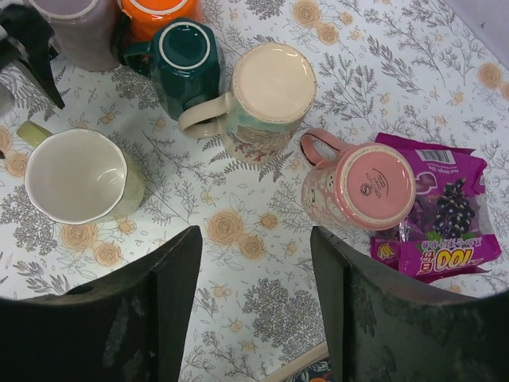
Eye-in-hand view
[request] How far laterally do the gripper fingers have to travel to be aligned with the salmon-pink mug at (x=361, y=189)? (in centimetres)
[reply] right: 10.1
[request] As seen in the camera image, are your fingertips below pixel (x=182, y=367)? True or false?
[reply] False.
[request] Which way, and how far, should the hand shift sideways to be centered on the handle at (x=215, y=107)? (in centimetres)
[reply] left: 3.9
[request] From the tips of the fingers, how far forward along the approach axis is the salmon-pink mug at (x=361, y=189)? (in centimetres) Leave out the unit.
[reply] 11.3
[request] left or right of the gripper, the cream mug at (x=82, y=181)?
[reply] left
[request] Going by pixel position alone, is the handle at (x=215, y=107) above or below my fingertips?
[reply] Above.
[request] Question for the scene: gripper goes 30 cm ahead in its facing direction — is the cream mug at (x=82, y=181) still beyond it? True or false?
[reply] False.
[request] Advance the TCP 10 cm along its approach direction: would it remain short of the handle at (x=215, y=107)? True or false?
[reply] True.
